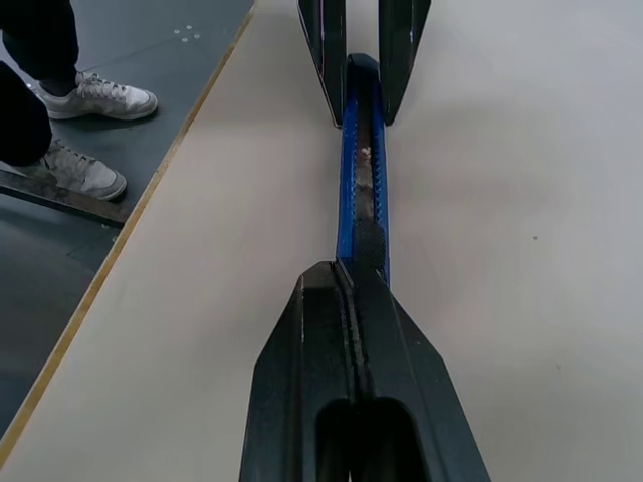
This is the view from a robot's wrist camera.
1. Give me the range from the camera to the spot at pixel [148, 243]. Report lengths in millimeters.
119 mm
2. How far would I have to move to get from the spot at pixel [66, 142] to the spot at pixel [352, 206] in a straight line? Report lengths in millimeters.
1089 mm
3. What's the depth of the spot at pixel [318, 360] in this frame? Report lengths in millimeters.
60 mm
